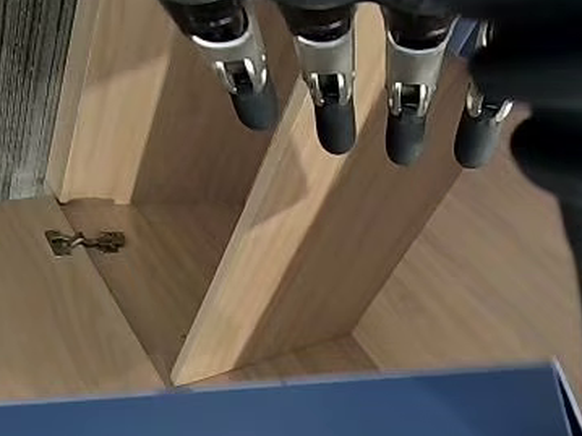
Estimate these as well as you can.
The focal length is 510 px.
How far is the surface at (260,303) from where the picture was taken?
62.6 cm
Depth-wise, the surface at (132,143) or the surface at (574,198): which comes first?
the surface at (574,198)
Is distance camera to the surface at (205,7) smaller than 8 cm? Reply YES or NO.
NO
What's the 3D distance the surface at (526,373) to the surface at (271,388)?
6.3 cm
